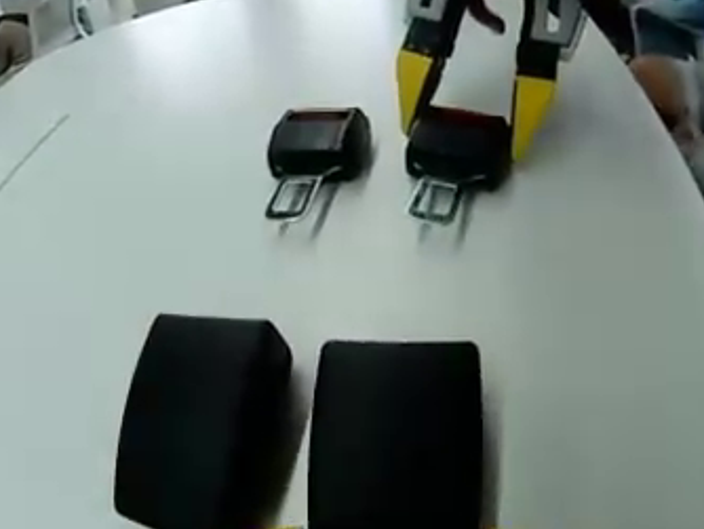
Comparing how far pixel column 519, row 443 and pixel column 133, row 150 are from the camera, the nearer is pixel column 519, row 443.
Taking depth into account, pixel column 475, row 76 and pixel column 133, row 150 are 26.5 centimeters apart.
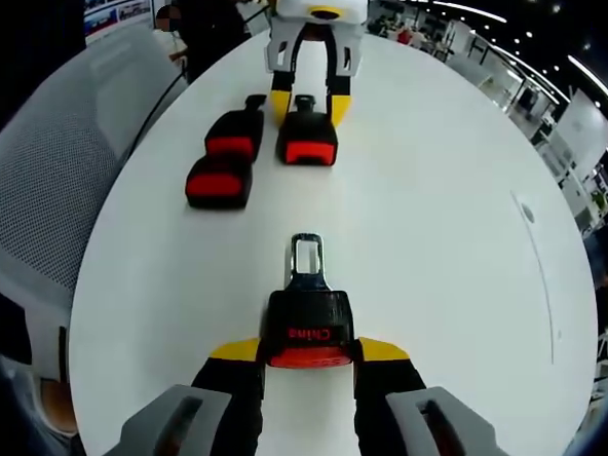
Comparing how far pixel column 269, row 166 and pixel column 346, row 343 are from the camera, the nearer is pixel column 346, row 343.
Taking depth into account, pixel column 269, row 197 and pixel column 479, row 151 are 37.9 centimeters apart.
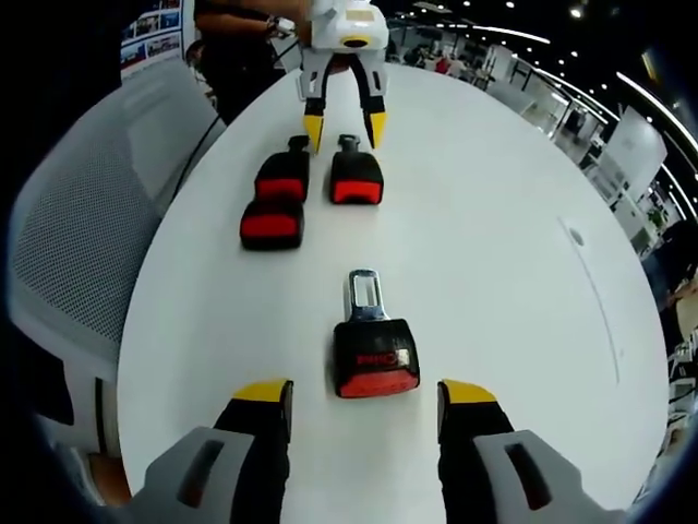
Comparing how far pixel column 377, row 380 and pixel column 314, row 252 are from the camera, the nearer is pixel column 377, row 380.
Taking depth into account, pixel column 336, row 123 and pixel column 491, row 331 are 37.5 centimeters apart.
